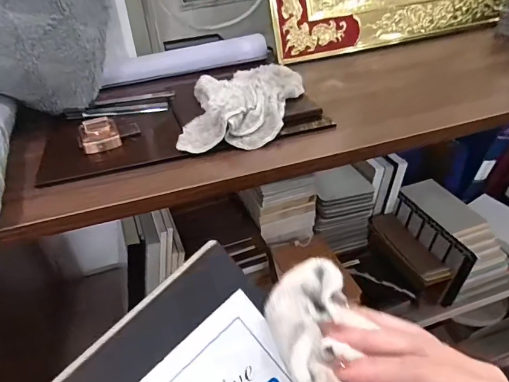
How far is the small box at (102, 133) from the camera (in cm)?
39.1
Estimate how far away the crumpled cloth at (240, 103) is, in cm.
40.4
